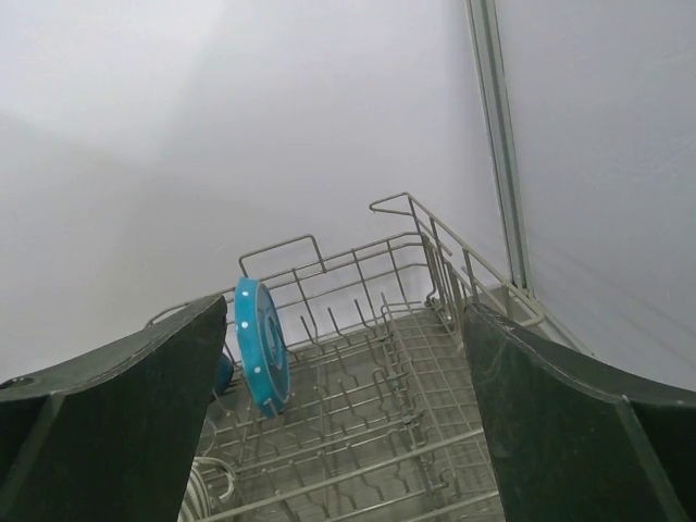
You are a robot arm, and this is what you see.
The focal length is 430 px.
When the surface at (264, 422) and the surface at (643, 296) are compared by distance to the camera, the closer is the surface at (643, 296).
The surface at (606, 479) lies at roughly 6.7cm from the camera.
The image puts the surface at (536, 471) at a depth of 9.0cm.
